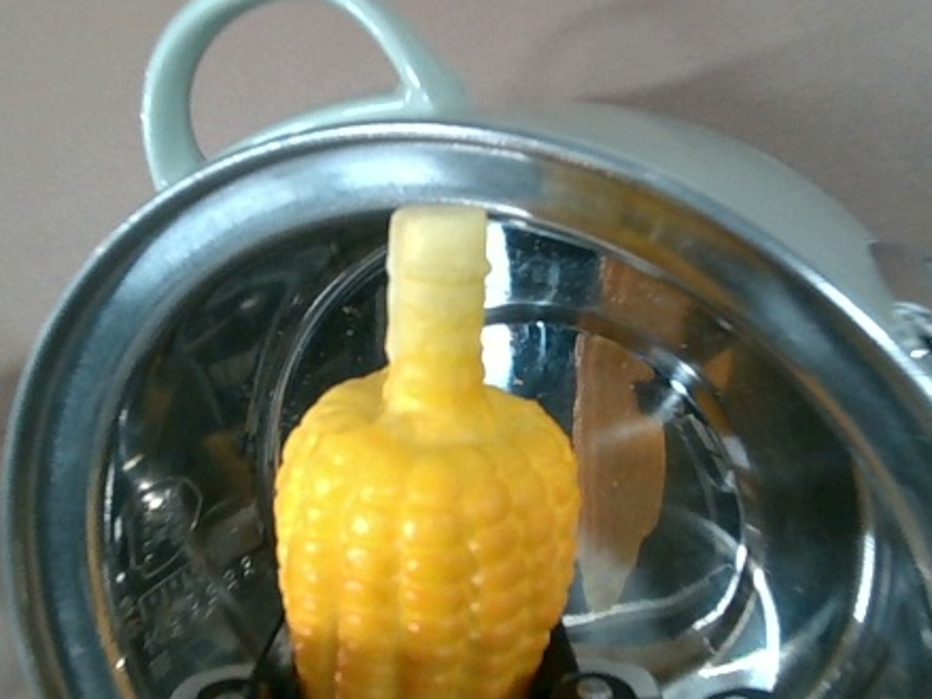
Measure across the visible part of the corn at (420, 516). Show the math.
Physical size ≈ 4.5 cm
Edge pixels: (277, 516), (578, 516)
Size in pixels = 578 - 277 = 301 px
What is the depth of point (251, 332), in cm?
21.2
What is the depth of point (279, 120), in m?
0.30
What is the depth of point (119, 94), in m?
0.33
